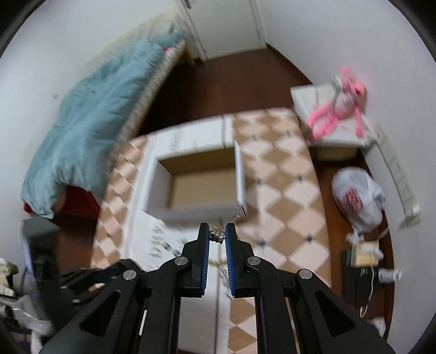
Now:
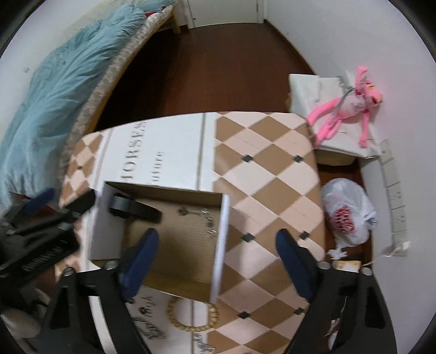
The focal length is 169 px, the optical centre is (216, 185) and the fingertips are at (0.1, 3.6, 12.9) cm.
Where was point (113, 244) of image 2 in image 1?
[161, 201]
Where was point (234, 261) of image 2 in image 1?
[252, 201]
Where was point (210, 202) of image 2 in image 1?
[229, 161]
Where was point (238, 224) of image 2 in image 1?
[251, 174]
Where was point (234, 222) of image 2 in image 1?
[248, 173]
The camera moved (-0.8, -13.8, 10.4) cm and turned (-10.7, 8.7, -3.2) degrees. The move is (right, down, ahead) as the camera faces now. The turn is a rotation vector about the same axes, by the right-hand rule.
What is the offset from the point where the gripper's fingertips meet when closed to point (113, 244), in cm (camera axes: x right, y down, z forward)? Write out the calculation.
Same point in image 1: (161, 201)
Lens distortion: too large to triangulate
Depth by eye ≈ 21.8 cm
Right of the camera ≈ -16.4 cm
Down from the camera ≈ 9.4 cm
Offset = (right, down, depth) − fingertips = (-16.4, 9.4, 21.8) − (0.1, 3.6, 12.9) = (-16.5, 5.8, 8.9) cm
Between the fingers? no
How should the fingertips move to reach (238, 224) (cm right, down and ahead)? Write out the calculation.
Same point in image 1: (251, 174)
Lens distortion: small
Without the rotation = (251, 174) rotated by (10.7, -8.7, 3.2) degrees = (227, 143)
Disparity in y = 143 − 224 = -81 px
Pixels from centre = 143 − 185 = -42 px
Depth = (focal length × move down − pixels from centre × move ahead) / disparity = (169 × (-13.8) − (-42) × 10.4) / (-81) = (-2332.2 − (-436.8)) / (-81) = -1895.4 / (-81) = 23.4 cm
Right of the camera ≈ 3.2 cm
Down from the camera ≈ 5.5 cm
Offset = (right, down, depth) − fingertips = (3.2, 5.5, 23.4) − (0.1, 3.6, 12.9) = (3.1, 1.9, 10.5) cm
Between the fingers? no
